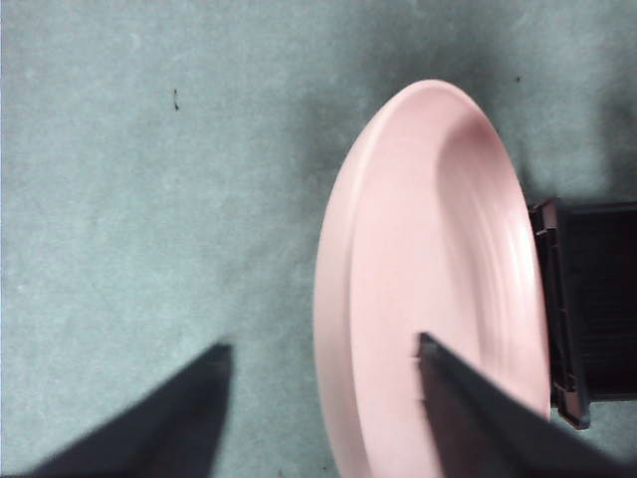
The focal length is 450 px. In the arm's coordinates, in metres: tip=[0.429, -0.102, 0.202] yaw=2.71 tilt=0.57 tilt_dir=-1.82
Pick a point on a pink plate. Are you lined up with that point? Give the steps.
Pink plate: at (428, 248)
Going straight down, the gripper lands at: (330, 348)
Gap right in the image ≈ 0.039 m
Gap up in the image ≈ 0.046 m
Image right, in the arm's axes = (cos(yaw), sin(yaw)) = (cos(2.71), sin(2.71)) = (-0.908, 0.418)
Image up, in the arm's axes = (-sin(yaw), cos(yaw)) = (-0.418, -0.908)
Move = gap right × image right + gap up × image up = 0.039 × (-0.908, 0.418) + 0.046 × (-0.418, -0.908) = (-0.055, -0.025) m
New position = tip + move = (0.429, -0.102) + (-0.055, -0.025) = (0.374, -0.127) m
Distance to move = √((-0.055)² + (-0.025)²) = 0.060 m
Lined up (within 0.02 m)? 0.060 ≥ 0.02, so no
